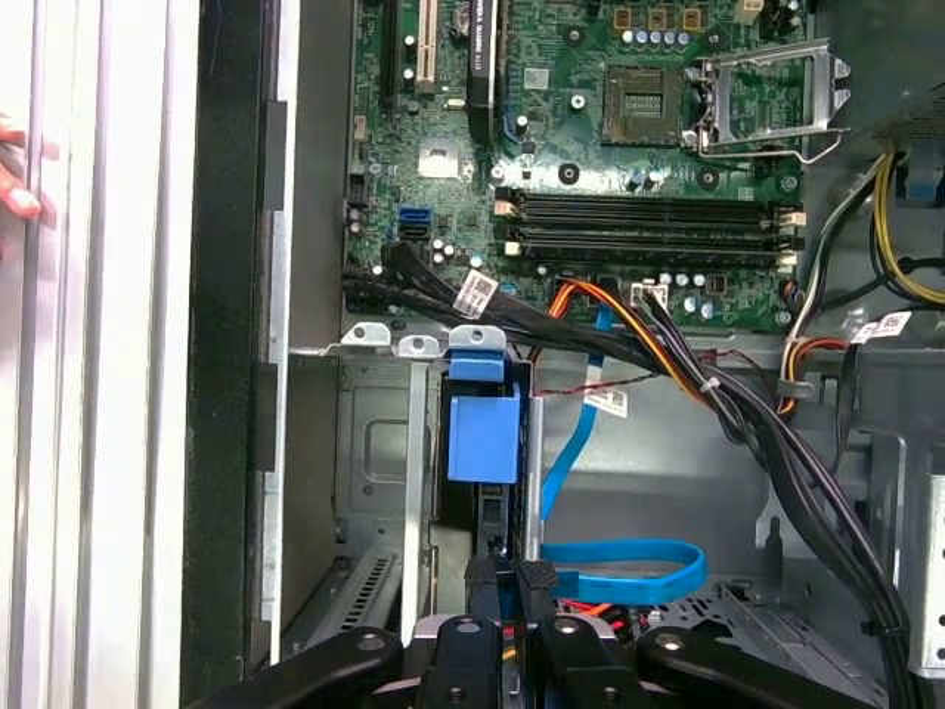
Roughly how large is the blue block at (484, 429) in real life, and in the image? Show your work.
True span ≈ 2.6 cm
Edges: (482, 481), (486, 397)
Apparent span = √((486 − 482)² + (481 − 397)²) = 84 px
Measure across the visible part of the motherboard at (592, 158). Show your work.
True span ≈ 24.6 cm
Edges: (350, 149), (802, 167)
Apparent span = √((802 − 350)² + (167 − 149)²) = 452 px
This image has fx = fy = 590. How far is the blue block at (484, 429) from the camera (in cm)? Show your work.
Depth = focal length × true span / apparent span = 590 × 2.6 / 84 = 18.3 cm
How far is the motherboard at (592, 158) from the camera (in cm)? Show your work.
Depth = focal length × true span / apparent span = 590 × 24.6 / 452 = 32.1 cm
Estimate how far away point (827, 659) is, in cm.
26.2
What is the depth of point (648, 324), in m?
0.284
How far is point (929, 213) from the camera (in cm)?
32.2
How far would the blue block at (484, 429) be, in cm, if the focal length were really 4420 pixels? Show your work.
Depth = focal length × true span / apparent span = 4420 × 2.6 / 84 = 136.8 cm
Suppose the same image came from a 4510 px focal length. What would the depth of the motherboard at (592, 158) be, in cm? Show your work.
Depth = focal length × true span / apparent span = 4510 × 24.6 / 452 = 245.5 cm
